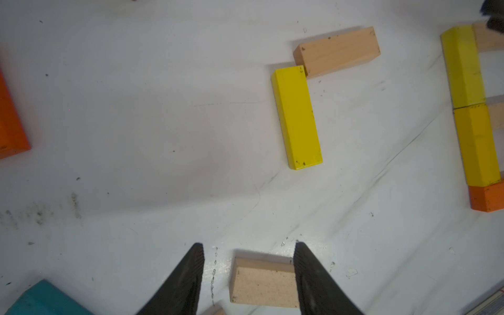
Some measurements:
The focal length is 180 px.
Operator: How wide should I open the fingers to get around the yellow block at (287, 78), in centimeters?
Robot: Approximately 3.2 centimeters.
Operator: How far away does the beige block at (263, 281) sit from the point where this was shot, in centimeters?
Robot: Approximately 15.5 centimeters.
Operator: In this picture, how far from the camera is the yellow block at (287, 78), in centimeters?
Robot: Approximately 16.1 centimeters.
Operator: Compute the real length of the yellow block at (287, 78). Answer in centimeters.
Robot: Approximately 8.6 centimeters.
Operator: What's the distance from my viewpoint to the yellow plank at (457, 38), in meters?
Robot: Approximately 0.203 meters.
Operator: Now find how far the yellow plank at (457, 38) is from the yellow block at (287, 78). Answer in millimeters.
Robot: Approximately 218 millimeters.
